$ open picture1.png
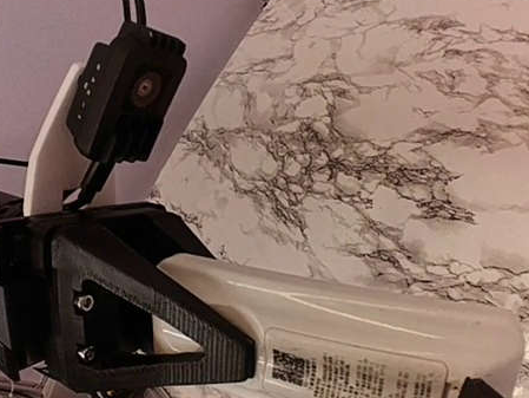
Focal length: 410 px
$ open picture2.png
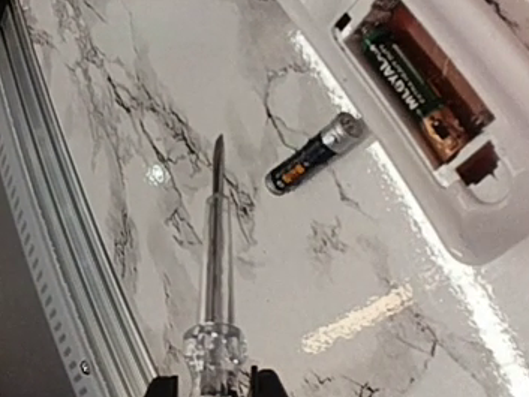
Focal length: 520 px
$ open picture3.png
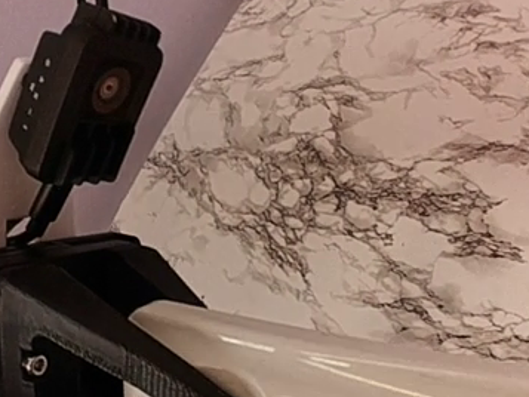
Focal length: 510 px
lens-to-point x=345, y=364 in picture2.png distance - 18.3 cm.
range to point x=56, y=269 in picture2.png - 34.7 cm.
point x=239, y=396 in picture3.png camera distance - 11.9 cm.
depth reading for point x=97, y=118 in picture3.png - 14.7 cm.
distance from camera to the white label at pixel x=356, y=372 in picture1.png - 10.8 cm.
